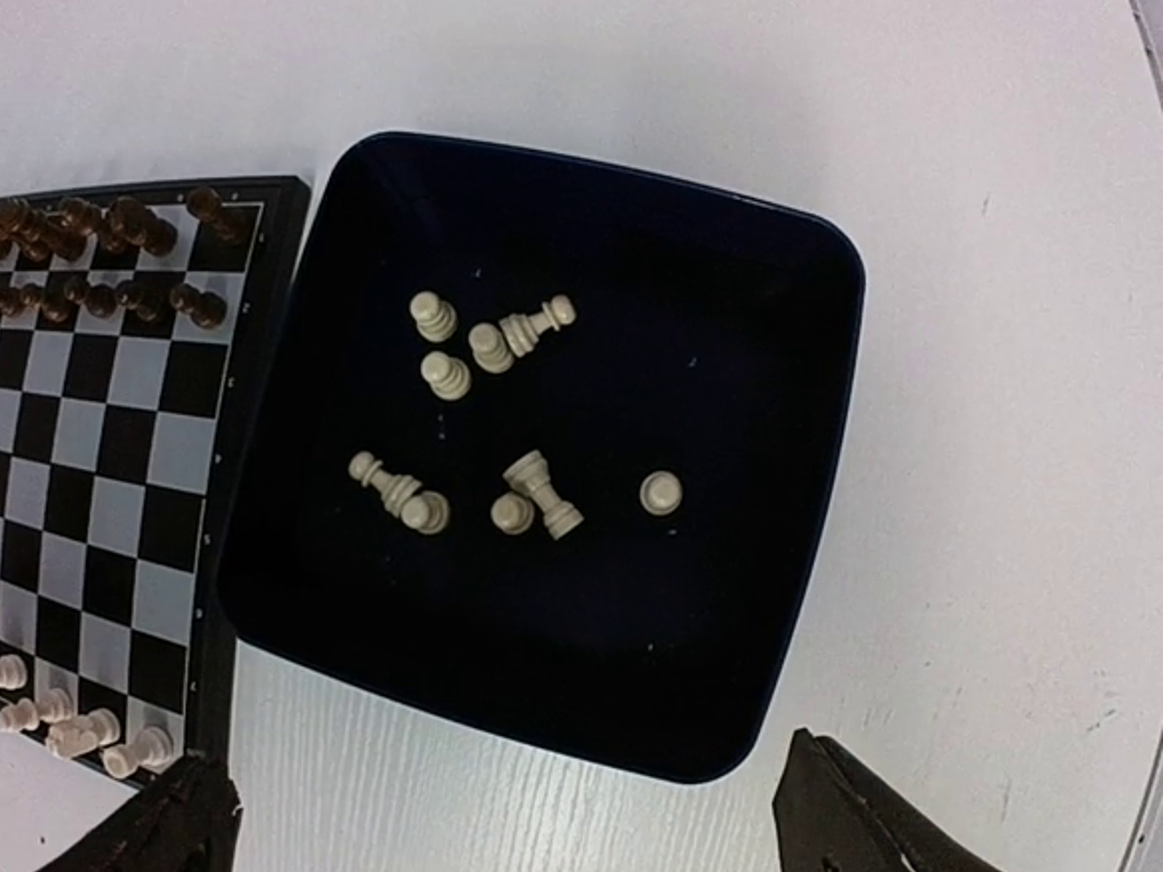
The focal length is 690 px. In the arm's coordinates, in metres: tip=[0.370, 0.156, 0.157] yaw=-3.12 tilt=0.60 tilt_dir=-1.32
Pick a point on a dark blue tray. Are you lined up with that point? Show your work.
Dark blue tray: at (619, 643)
Spot straight below the gripper: (572, 635)
Error right in the image ~ 0.018 m
Error up in the image ~ -0.003 m
Image right, in the arm's axes = (cos(yaw), sin(yaw)) = (cos(-3.12), sin(-3.12)) = (-1.000, -0.022)
Image up, in the arm's axes = (-sin(yaw), cos(yaw)) = (0.022, -1.000)
Move = error right * image right + error up * image up = 0.018 * (-1.000, -0.022) + (-0.003) * (0.022, -1.000) = (-0.018, 0.003) m
Goal = tip + move = (0.370, 0.156) + (-0.018, 0.003) = (0.352, 0.159) m
Distance to move = sqrt((-0.018)**2 + 0.003**2) = 0.018 m
Lined up (within 0.02 m)? 0.018 < 0.02, so yes
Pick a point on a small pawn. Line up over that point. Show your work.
Small pawn: at (447, 374)
Spot straight below the gripper: (572, 635)
Error right in the image ~ -0.040 m
Error up in the image ~ 0.095 m
Image right, in the arm's axes = (cos(yaw), sin(yaw)) = (cos(-3.12), sin(-3.12)) = (-1.000, -0.022)
Image up, in the arm's axes = (-sin(yaw), cos(yaw)) = (0.022, -1.000)
Move = error right * image right + error up * image up = -0.040 * (-1.000, -0.022) + 0.095 * (0.022, -1.000) = (0.042, -0.094) m
Goal = tip + move = (0.370, 0.156) + (0.042, -0.094) = (0.412, 0.062) m
Distance to move = sqrt(0.042**2 + (-0.094)**2) = 0.103 m
Lined up to begin with (within 0.02 m)? 0.103 >= 0.02, so no
